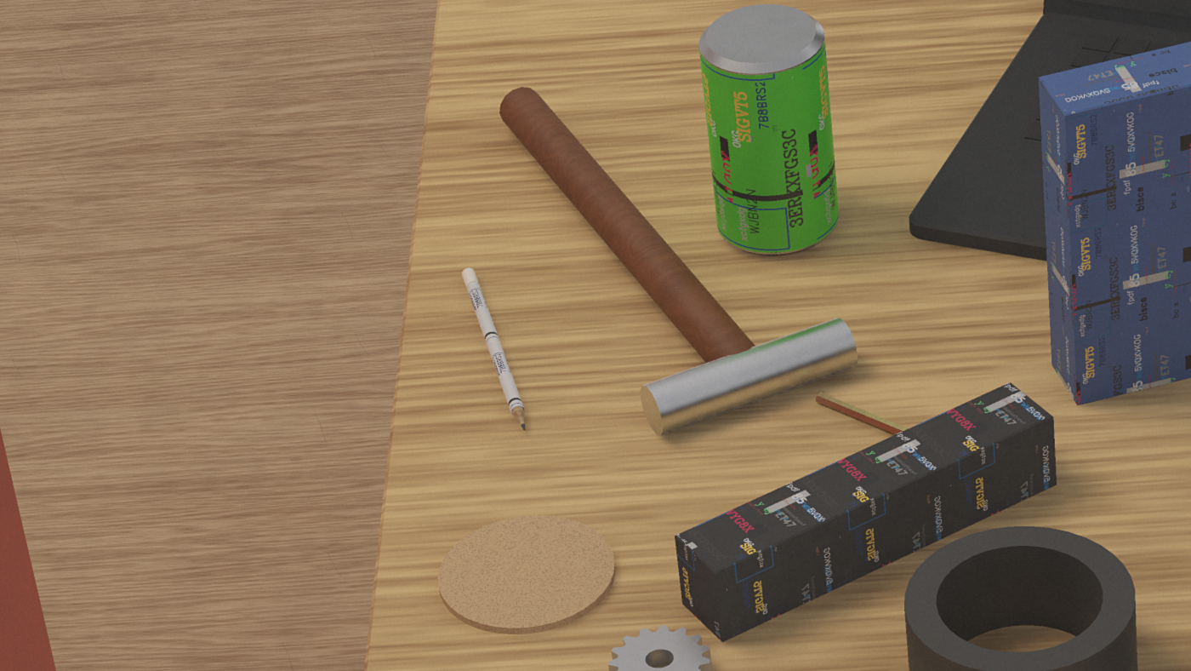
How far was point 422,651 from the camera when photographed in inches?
78.13

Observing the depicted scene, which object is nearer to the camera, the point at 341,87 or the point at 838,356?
the point at 838,356

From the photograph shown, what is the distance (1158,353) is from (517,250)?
36.9 centimetres

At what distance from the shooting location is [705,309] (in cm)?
214.5

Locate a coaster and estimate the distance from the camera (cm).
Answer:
(527,575), 201.7 cm

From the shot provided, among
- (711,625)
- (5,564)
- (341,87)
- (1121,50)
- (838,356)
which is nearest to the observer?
(711,625)

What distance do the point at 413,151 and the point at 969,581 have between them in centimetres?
166.6

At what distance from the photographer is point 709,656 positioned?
6.401 ft

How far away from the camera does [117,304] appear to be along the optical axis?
340.1cm

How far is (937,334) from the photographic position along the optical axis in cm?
215.1

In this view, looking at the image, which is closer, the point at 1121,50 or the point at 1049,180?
the point at 1049,180

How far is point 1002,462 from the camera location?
201.0cm

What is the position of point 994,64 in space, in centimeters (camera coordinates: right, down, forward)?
(22.6, -15.3, 235.5)

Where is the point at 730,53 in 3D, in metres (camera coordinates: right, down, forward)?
(0.070, -0.147, 2.162)

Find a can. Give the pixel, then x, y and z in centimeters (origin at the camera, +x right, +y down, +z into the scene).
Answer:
(769,129), at (9.1, -10.7, 217.1)

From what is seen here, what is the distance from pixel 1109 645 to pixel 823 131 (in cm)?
42.2

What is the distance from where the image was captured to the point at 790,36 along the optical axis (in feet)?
7.119

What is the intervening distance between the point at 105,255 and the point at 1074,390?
1523 mm

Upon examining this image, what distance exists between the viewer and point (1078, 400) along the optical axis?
208.6 centimetres
